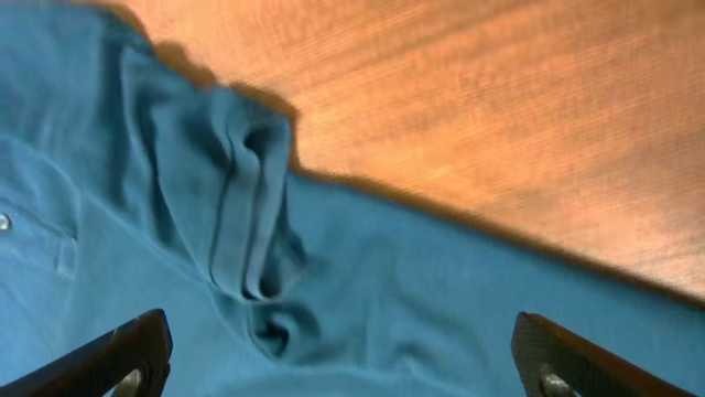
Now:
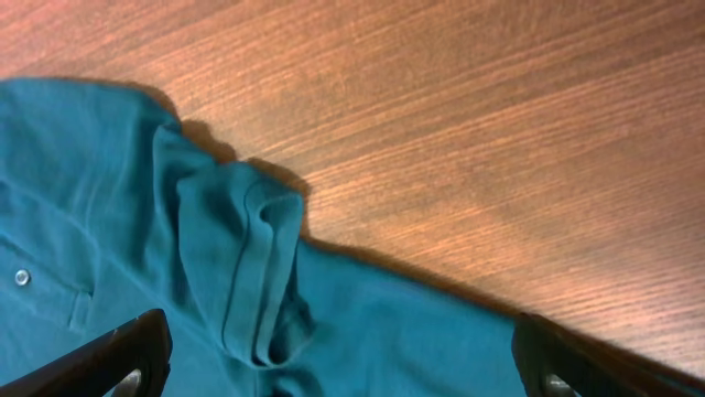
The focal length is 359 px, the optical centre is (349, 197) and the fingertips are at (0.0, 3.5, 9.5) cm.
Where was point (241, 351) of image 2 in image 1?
[231, 286]
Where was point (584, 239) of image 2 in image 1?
[599, 161]
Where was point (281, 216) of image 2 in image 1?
[267, 143]
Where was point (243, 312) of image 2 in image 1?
[231, 247]
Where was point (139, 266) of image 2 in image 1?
[118, 202]
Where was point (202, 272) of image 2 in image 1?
[184, 205]
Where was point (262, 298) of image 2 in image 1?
[251, 231]
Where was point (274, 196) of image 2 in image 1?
[259, 122]
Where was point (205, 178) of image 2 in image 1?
[183, 104]
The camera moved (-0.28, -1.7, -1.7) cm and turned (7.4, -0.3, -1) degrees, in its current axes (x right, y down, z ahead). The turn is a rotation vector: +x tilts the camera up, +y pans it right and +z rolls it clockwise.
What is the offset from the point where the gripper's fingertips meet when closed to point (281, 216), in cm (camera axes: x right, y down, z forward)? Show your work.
Same point in image 1: (267, 143)
Lens distortion: small
Without the rotation = (267, 143) rotated by (-7.4, 0.3, 1) degrees = (270, 188)
Parallax in y = 188 - 216 = -28 px
Pixels from centre = 188 - 197 = -9 px
Depth = (focal length * move down - pixels from centre * move ahead) / parallax = (359 * (-1.7) - (-9) * (-1.7)) / (-28) = (-610.3 - 15.3) / (-28) = -625.6 / (-28) = 22.3 cm
Right of the camera = (x - centre x) * depth / focal length = (281 - 349) * 22.3 / 359 = -4.2 cm
Down from the camera = (y - centre y) * depth / focal length = (216 - 197) * 22.3 / 359 = 1.2 cm
Offset = (right, down, depth) - fingertips = (-4.2, 1.2, 22.3) - (0.0, 3.5, 9.5) = (-4.2, -2.3, 12.8) cm
Between the fingers? no
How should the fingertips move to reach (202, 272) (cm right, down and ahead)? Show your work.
Same point in image 1: (184, 205)
Lens distortion: small
Without the rotation = (184, 205) rotated by (-7.4, 0.3, 1) degrees = (184, 249)
Parallax in y = 249 - 272 = -23 px
Pixels from centre = 249 - 197 = 52 px
Depth = (focal length * move down - pixels from centre * move ahead) / parallax = (359 * (-1.7) - 52 * (-1.7)) / (-23) = (-610.3 - (-88.4)) / (-23) = -521.9 / (-23) = 22.7 cm
Right of the camera = (x - centre x) * depth / focal length = (202 - 349) * 22.7 / 359 = -9.3 cm
Down from the camera = (y - centre y) * depth / focal length = (272 - 197) * 22.7 / 359 = 4.7 cm
Offset = (right, down, depth) - fingertips = (-9.3, 4.7, 22.7) - (0.0, 3.5, 9.5) = (-9.3, 1.2, 13.2) cm
Between the fingers? no
